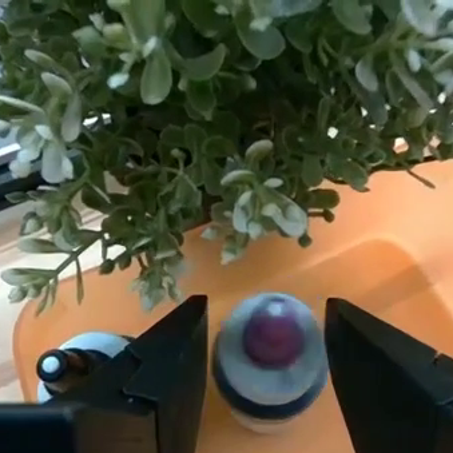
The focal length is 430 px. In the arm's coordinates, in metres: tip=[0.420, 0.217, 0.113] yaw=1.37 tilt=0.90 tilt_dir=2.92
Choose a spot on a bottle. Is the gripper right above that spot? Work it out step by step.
Bottle: at (267, 368)
Going straight down, the gripper lands at: (250, 403)
Error right in the picture ~ -0.001 m
Error up in the picture ~ -0.010 m (measured parallel to the ground, though from here the point appears above the landing spot)
Picture right, in the arm's axes = (cos(yaw), sin(yaw)) = (cos(1.37), sin(1.37)) = (0.199, 0.980)
Picture up, in the arm's axes = (-sin(yaw), cos(yaw)) = (-0.980, 0.199)
Move = error right * picture right + error up * picture up = -0.001 * (0.199, 0.980) + (-0.010) * (-0.980, 0.199) = (0.010, -0.003) m
New position = tip + move = (0.420, 0.217) + (0.010, -0.003) = (0.430, 0.214) m
Distance to move = sqrt(0.010**2 + (-0.003)**2) = 0.010 m
Lined up (within 0.02 m)? 0.010 < 0.02, so yes
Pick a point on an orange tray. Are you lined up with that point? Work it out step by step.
Orange tray: at (434, 255)
Going straight down, the gripper lands at: (250, 403)
Error right in the picture ~ 0.101 m
Error up in the picture ~ 0.076 m
Picture right, in the arm's axes = (cos(yaw), sin(yaw)) = (cos(1.37), sin(1.37)) = (0.199, 0.980)
Picture up, in the arm's axes = (-sin(yaw), cos(yaw)) = (-0.980, 0.199)
Move = error right * picture right + error up * picture up = 0.101 * (0.199, 0.980) + 0.076 * (-0.980, 0.199) = (-0.054, 0.114) m
New position = tip + move = (0.420, 0.217) + (-0.054, 0.114) = (0.366, 0.331) m
Distance to move = sqrt((-0.054)**2 + 0.114**2) = 0.126 m
Lined up (within 0.02 m)? 0.126 >= 0.02, so no
